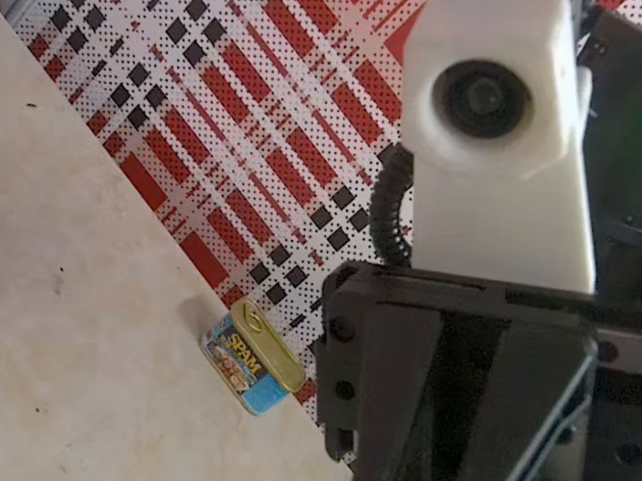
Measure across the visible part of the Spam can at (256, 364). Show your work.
Real size ~ 9.2 cm
Opposite edges: (222, 318), (282, 398)
Size in pixels = sqrt((282 - 222)**2 + (398 - 318)**2) = 100 px
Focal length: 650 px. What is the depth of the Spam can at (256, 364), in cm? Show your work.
Distance from the camera = focal length * real size / size in pixels = 650 * 9.2 / 100 = 59.8 cm
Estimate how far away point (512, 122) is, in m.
0.14
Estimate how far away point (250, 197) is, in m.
0.76
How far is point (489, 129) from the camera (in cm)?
14.1
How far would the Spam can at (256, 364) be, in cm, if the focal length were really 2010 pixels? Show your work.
Distance from the camera = focal length * real size / size in pixels = 2010 * 9.2 / 100 = 184.9 cm
